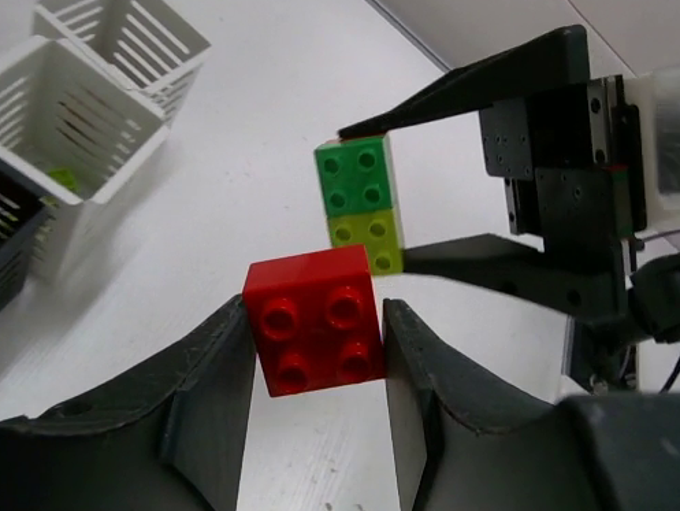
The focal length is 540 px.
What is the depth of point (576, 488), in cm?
3.0
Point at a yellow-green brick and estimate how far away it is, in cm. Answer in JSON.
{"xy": [372, 229], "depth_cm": 24.7}
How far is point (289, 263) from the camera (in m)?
0.147
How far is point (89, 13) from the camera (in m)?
0.353
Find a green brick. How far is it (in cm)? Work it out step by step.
Pixel: (352, 167)
Edge pixels: (350, 142), (360, 212)
Span in pixels = sqrt((360 - 350)^2 + (212 - 142)^2) = 71 px
Real span ≈ 3.2 cm
Distance = focal length * real span / span in pixels = 540 * 3.2 / 71 = 24.3 cm
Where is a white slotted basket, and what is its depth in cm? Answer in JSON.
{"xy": [103, 8], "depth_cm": 36.4}
